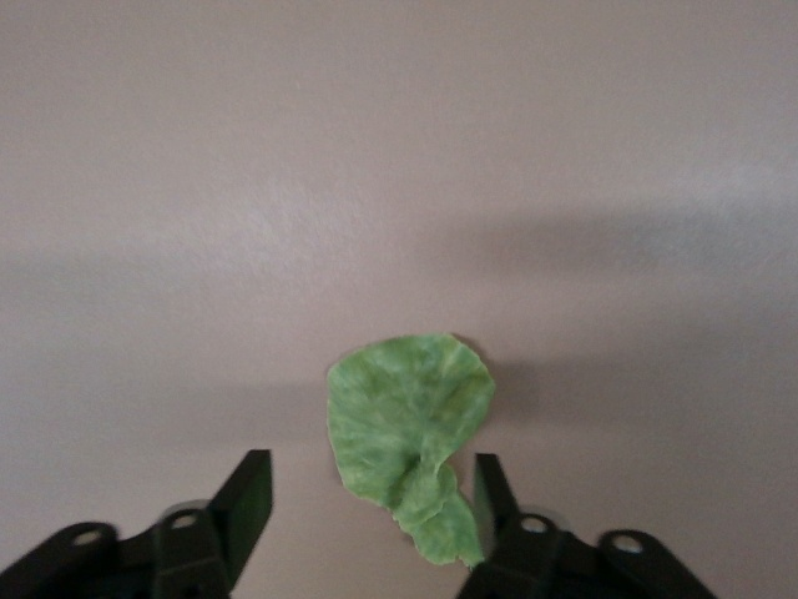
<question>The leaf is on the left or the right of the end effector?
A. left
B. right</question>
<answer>B</answer>
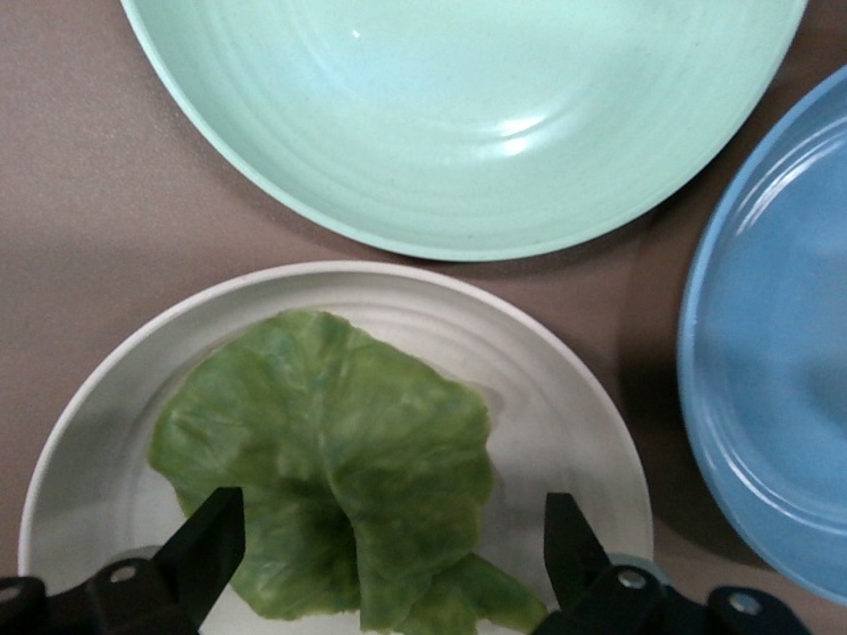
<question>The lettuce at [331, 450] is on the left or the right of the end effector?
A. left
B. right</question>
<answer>A</answer>
